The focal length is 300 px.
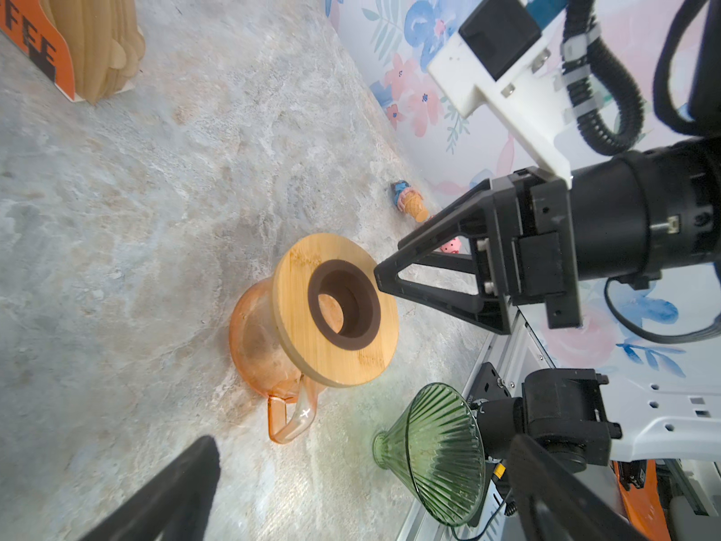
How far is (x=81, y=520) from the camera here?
0.538ft

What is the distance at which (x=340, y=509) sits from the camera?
249 millimetres

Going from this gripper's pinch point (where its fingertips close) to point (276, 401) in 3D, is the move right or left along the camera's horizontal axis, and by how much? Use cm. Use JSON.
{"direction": "left", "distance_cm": 6.3}

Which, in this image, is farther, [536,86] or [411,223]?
[411,223]

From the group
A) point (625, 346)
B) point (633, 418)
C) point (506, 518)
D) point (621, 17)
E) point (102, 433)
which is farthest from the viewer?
point (625, 346)

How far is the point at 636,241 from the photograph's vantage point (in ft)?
0.46

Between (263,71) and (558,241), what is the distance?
0.41m

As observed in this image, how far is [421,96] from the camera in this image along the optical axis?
58.6 centimetres

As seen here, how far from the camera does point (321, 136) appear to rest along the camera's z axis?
42.7 cm

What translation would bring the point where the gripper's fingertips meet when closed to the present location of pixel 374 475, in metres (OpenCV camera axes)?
(0.012, 0.127, 0.187)

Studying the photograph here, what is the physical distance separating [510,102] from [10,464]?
0.31 m

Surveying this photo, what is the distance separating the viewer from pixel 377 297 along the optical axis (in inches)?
8.96

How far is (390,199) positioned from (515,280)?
35.2 centimetres

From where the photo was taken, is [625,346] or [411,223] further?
[625,346]

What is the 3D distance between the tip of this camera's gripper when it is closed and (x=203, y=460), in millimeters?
46

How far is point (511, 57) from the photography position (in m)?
0.14

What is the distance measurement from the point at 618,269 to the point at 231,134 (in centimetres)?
35.0

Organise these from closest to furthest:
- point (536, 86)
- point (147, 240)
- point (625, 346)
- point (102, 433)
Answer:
point (536, 86), point (102, 433), point (147, 240), point (625, 346)

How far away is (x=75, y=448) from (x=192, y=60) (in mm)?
347

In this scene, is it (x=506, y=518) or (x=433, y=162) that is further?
(x=433, y=162)

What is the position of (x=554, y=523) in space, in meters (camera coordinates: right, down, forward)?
(0.046, 0.057, 0.070)

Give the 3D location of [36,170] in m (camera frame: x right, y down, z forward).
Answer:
(-0.221, -0.064, 0.213)

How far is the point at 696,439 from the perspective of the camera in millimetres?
249

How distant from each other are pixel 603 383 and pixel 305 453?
0.30m

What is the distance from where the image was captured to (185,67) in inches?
12.84

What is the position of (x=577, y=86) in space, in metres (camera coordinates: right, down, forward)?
(0.107, -0.085, 0.149)

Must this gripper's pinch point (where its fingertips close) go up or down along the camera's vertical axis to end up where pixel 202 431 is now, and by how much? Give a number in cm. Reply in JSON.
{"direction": "down", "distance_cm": 5.3}
